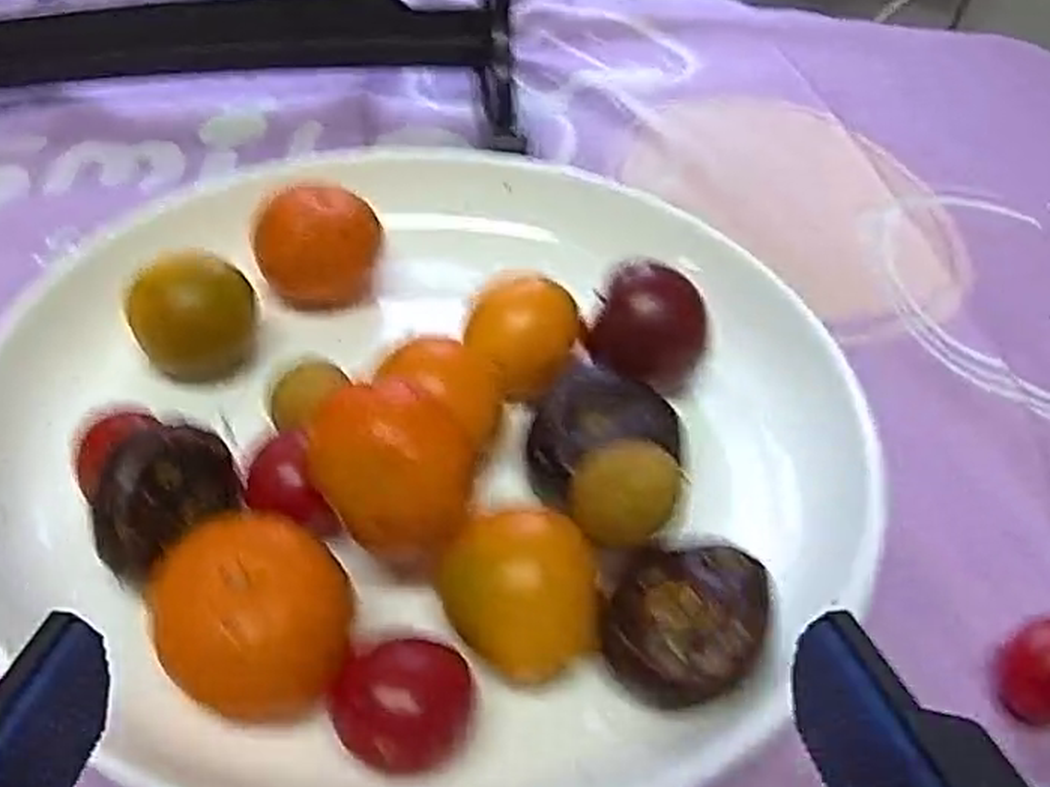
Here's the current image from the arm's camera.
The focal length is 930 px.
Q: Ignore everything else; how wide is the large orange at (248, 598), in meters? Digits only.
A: 0.04
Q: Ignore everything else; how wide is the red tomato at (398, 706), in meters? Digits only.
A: 0.03
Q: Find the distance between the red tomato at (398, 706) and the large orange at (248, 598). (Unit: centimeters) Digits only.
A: 4
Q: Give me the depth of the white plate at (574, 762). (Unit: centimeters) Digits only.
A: 19
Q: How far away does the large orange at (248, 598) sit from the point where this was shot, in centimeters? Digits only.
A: 18
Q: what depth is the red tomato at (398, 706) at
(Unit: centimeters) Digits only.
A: 18
